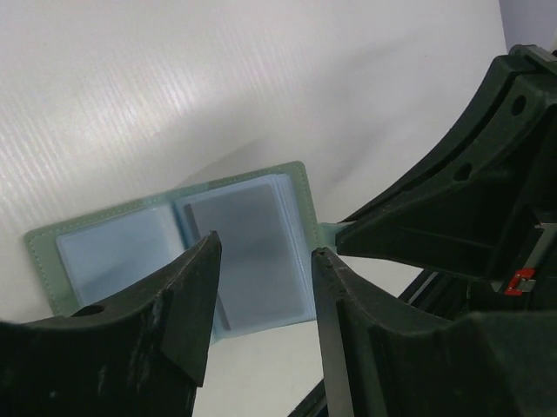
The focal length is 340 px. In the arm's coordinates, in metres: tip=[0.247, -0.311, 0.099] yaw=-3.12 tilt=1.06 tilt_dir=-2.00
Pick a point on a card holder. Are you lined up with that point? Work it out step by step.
Card holder: at (88, 256)
Where the gripper would land if lowered vertically: (191, 246)
Offset right in the image ≈ -0.058 m
Offset up in the image ≈ -0.003 m
Image right, in the arm's axes = (cos(yaw), sin(yaw)) = (cos(-3.12), sin(-3.12)) = (-1.000, -0.022)
Image up, in the arm's axes = (-sin(yaw), cos(yaw)) = (0.022, -1.000)
Move = offset right × image right + offset up × image up = -0.058 × (-1.000, -0.022) + (-0.003) × (0.022, -1.000) = (0.058, 0.004) m
New position = tip + move = (0.247, -0.311) + (0.058, 0.004) = (0.305, -0.307) m
Length of the move = √(0.058² + 0.004²) = 0.058 m
Lined up (within 0.02 m)? 0.058 ≥ 0.02, so no
